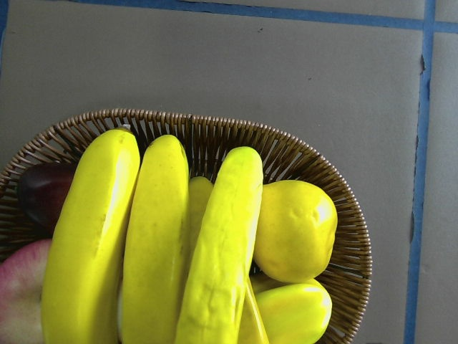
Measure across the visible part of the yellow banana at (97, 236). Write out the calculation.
Physical size ≈ 4.5 cm
Edges: (54, 232), (124, 240)
Apparent size = √((124 − 54)² + (240 − 232)²) = 70 px
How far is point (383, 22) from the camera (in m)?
0.309
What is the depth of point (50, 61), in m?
0.305
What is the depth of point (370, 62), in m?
0.308
